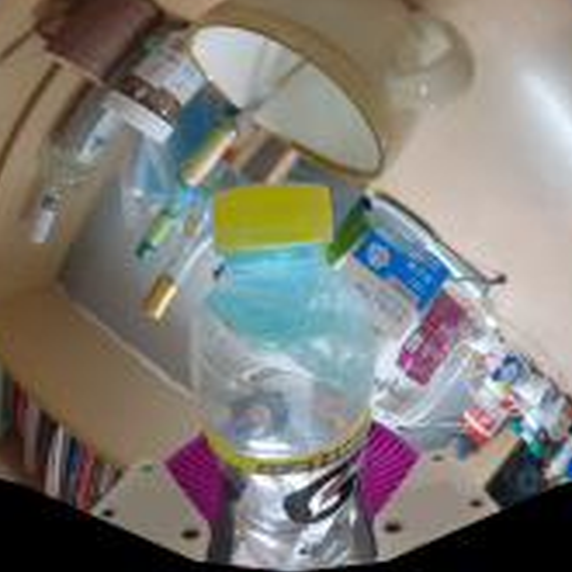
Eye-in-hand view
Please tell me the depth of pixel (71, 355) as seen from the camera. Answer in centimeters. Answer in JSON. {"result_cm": 41}
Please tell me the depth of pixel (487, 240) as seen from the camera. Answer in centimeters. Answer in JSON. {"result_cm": 23}
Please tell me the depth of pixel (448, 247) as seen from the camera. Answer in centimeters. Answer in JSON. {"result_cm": 32}
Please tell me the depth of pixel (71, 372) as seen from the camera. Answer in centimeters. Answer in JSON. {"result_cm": 38}
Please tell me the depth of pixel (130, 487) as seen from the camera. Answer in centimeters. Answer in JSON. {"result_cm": 7}
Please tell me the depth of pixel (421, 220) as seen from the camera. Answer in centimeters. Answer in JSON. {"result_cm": 32}
